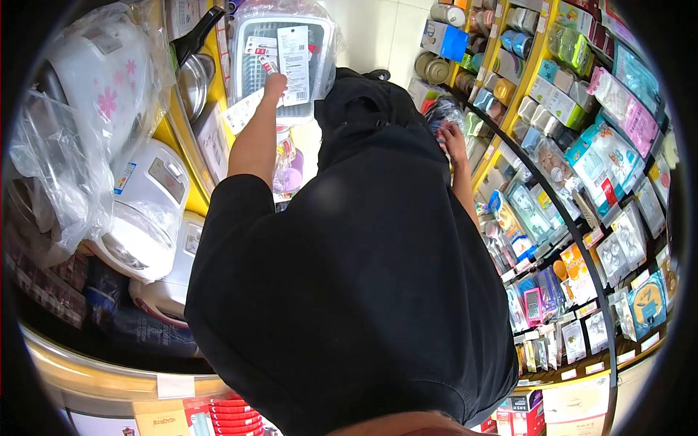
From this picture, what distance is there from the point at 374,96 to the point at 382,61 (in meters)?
0.825

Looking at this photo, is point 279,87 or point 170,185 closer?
point 170,185

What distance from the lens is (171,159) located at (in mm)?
294

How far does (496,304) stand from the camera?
0.688ft

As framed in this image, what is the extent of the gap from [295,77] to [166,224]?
564mm

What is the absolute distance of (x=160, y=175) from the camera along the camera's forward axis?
25.9cm

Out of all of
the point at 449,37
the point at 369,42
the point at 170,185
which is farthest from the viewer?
the point at 369,42

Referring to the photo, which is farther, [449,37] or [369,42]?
[369,42]

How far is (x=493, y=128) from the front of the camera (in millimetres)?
843

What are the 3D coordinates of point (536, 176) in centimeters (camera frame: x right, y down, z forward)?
(80.2, -17.6, 65.2)

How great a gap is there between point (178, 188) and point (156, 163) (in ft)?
0.208

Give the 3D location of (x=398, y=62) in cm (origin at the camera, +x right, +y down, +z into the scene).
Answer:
(32.2, -90.3, 103.3)

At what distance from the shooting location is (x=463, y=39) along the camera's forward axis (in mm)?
724

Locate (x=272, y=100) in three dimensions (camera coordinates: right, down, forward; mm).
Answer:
(-159, -265, 434)

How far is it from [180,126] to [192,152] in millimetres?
68

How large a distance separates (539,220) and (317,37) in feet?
3.673

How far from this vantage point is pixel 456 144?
1.556ft

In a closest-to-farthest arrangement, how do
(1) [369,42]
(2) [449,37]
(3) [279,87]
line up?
1. (3) [279,87]
2. (2) [449,37]
3. (1) [369,42]

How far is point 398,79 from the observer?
3.633ft

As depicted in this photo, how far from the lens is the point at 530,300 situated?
72.7 centimetres

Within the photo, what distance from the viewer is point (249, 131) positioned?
354mm

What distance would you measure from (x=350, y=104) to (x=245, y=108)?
33.8 centimetres

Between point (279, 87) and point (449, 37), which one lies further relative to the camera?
point (449, 37)
